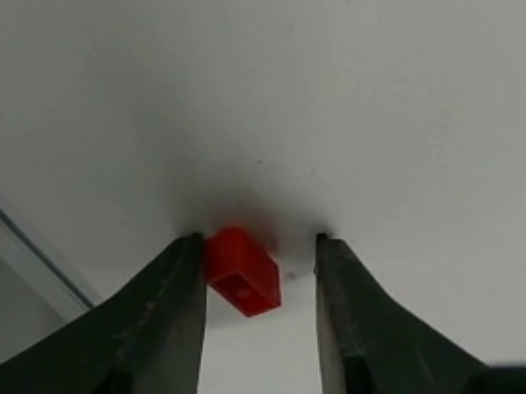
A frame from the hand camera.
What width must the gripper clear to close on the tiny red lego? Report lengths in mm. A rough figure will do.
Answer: 13 millimetres wide.
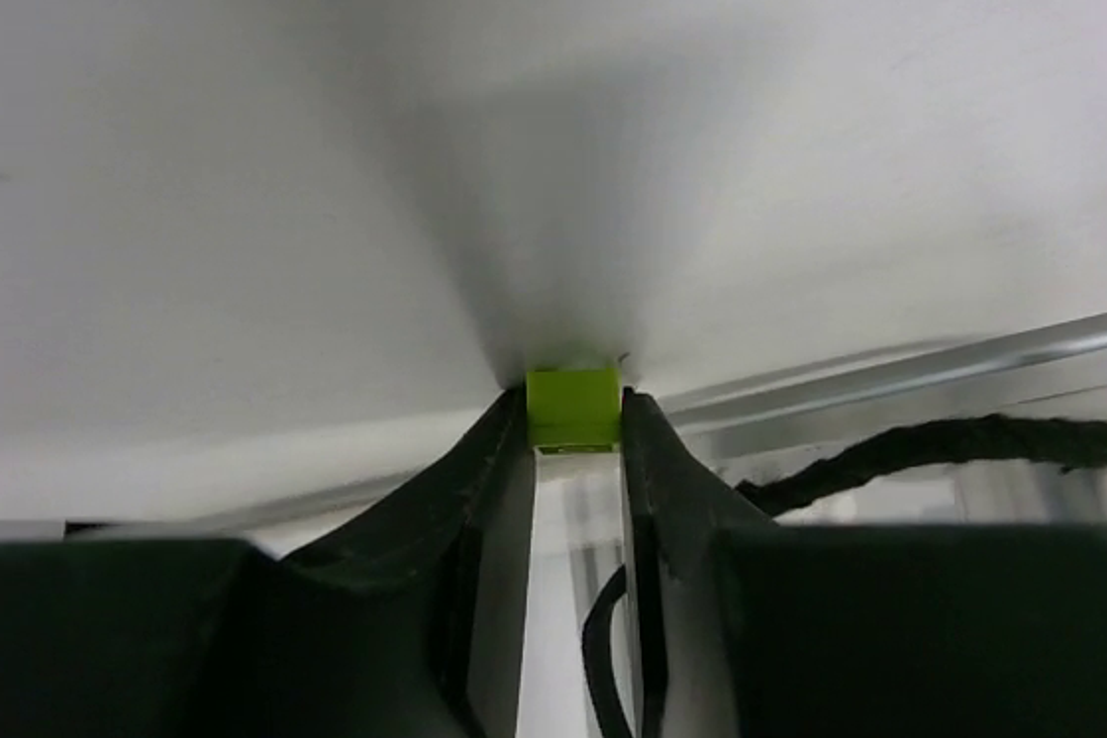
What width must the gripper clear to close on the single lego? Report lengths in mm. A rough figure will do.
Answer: 16 millimetres wide.
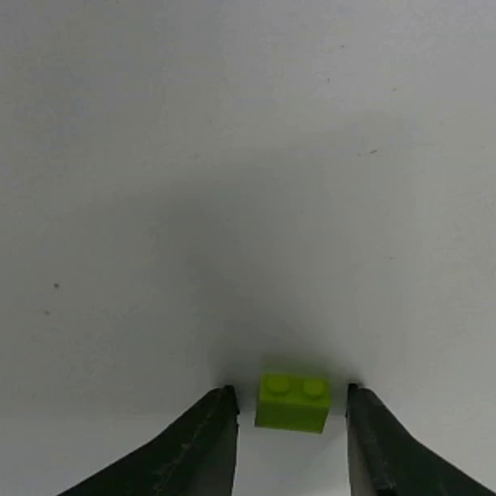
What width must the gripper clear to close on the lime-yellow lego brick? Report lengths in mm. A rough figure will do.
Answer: 16 millimetres wide.
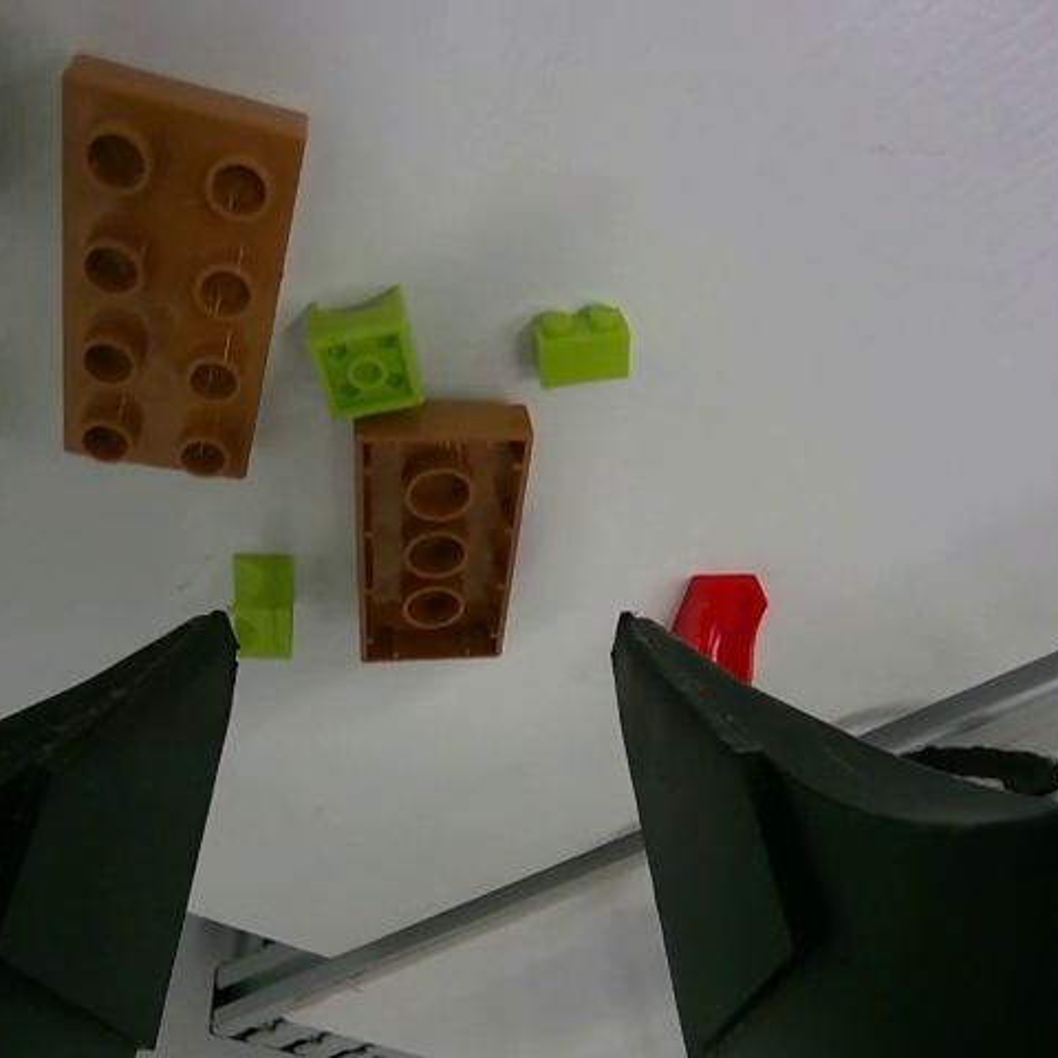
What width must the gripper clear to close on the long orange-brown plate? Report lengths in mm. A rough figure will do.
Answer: 31 millimetres wide.
